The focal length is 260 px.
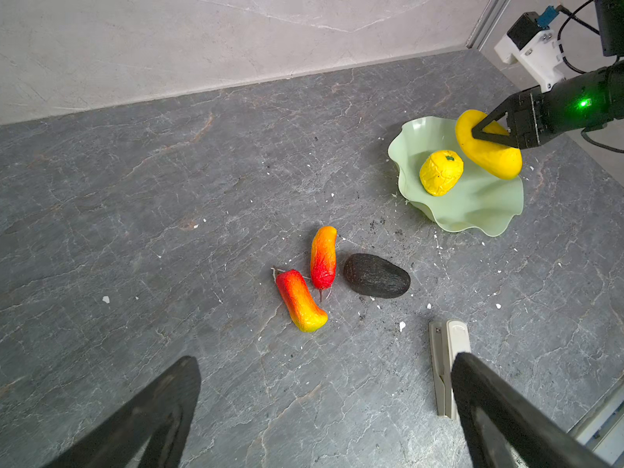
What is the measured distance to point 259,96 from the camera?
521 millimetres

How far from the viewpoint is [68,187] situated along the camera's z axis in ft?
1.30

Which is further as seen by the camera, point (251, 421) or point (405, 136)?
point (405, 136)

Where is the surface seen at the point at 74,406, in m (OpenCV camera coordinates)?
(-0.245, 0.167, 0.293)

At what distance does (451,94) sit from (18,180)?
813mm

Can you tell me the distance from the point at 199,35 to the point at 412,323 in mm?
556

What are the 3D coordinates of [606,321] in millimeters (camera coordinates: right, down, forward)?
(466, 130, 392)

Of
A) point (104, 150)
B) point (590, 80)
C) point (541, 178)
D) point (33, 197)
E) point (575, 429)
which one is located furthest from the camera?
point (541, 178)

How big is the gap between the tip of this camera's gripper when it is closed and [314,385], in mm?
254

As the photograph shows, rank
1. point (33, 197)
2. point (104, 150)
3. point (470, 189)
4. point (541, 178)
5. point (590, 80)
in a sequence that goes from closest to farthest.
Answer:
point (590, 80), point (33, 197), point (104, 150), point (470, 189), point (541, 178)

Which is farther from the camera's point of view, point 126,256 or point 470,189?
point 470,189

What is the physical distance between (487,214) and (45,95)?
731mm

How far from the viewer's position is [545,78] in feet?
0.97

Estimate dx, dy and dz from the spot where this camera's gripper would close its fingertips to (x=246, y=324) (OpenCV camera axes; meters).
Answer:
(-0.086, 0.059, 0.245)

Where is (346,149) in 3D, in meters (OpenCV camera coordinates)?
(0.066, -0.149, 0.487)

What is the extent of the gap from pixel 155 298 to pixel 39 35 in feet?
1.26

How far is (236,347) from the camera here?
1.079 feet

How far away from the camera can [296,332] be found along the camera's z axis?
342 millimetres

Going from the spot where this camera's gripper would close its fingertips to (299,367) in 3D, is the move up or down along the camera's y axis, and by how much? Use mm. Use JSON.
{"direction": "down", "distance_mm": 104}

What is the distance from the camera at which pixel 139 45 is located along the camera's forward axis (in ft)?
1.41

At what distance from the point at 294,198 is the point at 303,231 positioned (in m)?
0.06

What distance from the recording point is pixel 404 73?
616mm

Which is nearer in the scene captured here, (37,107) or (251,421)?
(251,421)

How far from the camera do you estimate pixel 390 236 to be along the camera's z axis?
417mm

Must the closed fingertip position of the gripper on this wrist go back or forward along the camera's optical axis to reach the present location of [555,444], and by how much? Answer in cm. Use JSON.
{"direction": "back", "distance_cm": 4.0}

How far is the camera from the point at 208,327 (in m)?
0.34

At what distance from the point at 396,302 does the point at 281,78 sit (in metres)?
0.48
